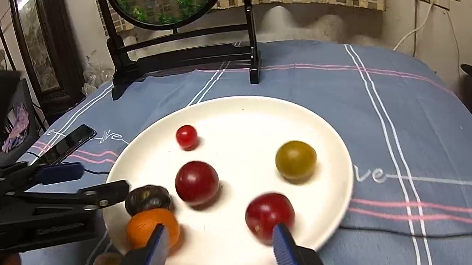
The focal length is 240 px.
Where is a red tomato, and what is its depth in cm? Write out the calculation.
Position in the image: (269, 209)
Edge pixels: (250, 230), (288, 200)
Size in pixels = sqrt((288 - 250)^2 + (230 - 200)^2) = 48 px
True size: about 3.7 cm
Distance = focal length * true size / size in pixels = 240 * 3.7 / 48 = 18.5 cm
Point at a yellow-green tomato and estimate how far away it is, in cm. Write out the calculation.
Position in the image: (297, 158)
Edge pixels: (290, 180), (300, 141)
Size in pixels = sqrt((300 - 290)^2 + (180 - 141)^2) = 40 px
True size: about 3.8 cm
Distance = focal length * true size / size in pixels = 240 * 3.8 / 40 = 22.8 cm
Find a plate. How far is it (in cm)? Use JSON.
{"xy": [241, 131], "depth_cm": 30.2}
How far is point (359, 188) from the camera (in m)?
0.21
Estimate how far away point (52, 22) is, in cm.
99.5
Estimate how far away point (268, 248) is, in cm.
18.3
